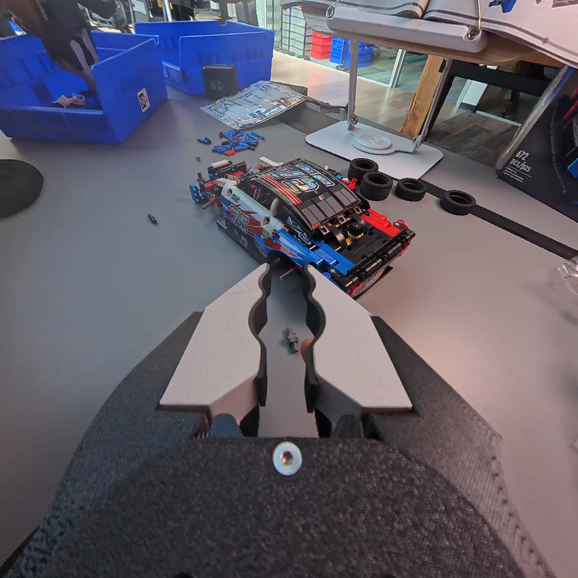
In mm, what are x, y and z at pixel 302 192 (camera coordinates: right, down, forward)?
(13, -91, 228)

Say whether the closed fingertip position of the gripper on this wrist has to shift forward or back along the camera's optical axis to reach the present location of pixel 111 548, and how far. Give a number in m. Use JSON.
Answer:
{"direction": "back", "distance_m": 0.114}

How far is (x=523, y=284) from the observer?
0.262 meters

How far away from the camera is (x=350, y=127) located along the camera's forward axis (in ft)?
1.592

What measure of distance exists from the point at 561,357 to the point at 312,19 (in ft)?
1.739

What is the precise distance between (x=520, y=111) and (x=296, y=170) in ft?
13.525

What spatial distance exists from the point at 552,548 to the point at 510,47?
44.6 cm

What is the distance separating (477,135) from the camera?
2.415m

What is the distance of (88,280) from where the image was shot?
237 millimetres

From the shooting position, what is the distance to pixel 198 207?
1.050ft

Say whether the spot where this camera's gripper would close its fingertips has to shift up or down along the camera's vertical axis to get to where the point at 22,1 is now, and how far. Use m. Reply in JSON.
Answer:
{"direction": "up", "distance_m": 0.438}

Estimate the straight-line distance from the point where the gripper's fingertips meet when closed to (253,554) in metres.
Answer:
0.128

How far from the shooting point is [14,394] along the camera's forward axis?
17.2cm

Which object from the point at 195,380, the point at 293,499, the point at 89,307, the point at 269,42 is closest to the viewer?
the point at 293,499

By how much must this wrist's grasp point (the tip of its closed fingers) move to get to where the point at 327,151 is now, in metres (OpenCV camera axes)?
(0.070, -0.234, 0.285)

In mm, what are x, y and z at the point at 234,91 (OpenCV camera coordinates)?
(-130, -470, 578)

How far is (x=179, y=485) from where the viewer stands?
0.150 feet

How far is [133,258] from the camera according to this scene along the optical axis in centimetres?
25.8

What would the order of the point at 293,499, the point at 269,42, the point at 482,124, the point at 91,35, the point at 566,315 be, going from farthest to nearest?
1. the point at 482,124
2. the point at 269,42
3. the point at 91,35
4. the point at 566,315
5. the point at 293,499

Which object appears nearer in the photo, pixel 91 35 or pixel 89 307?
pixel 89 307

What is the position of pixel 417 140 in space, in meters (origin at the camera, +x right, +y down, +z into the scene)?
(0.225, -0.260, 0.424)

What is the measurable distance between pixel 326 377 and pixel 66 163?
510mm

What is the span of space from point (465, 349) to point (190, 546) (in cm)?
24.2

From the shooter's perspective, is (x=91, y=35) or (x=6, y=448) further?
(x=91, y=35)

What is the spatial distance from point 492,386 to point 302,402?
0.153 m

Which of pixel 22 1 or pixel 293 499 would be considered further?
pixel 22 1

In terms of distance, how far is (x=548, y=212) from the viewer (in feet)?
1.154
